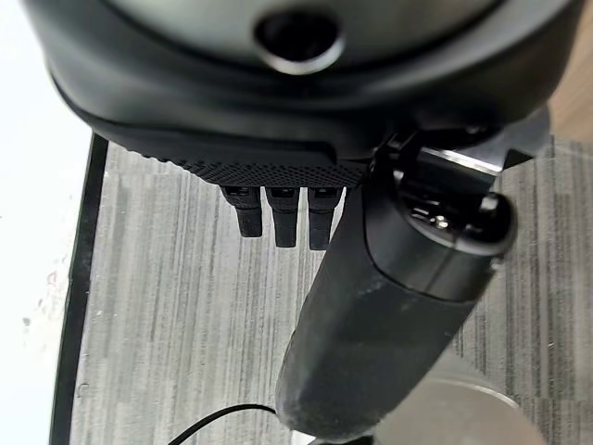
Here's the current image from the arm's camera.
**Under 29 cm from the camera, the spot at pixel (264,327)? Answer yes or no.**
No.

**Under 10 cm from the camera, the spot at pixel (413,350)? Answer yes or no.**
Yes.

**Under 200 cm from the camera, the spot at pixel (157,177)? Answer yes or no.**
Yes.

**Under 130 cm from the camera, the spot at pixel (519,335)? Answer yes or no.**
Yes.

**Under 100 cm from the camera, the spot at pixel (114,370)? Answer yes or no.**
Yes.

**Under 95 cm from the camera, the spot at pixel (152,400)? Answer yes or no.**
Yes.

